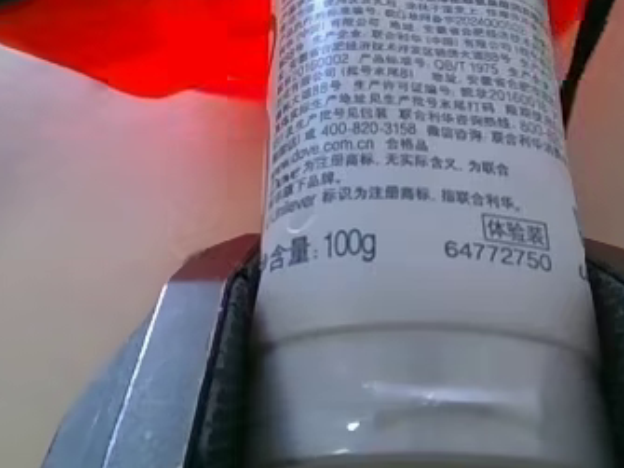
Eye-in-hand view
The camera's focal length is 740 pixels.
the surface at (481, 439) depth value (inches): 2.6
spatial distance the surface at (481, 439) to the white tube at pixel (410, 155) (inches): 1.3
the white tube at pixel (410, 155) distance from viewpoint (inches): 3.3
the surface at (373, 390) camera range (inches): 2.7
depth order the surface at (334, 109) vs the surface at (69, 446) - farther: surface at (334, 109)
the surface at (179, 40) or the surface at (148, 424) in front: surface at (148, 424)
the surface at (276, 194) camera distance (inches): 3.5
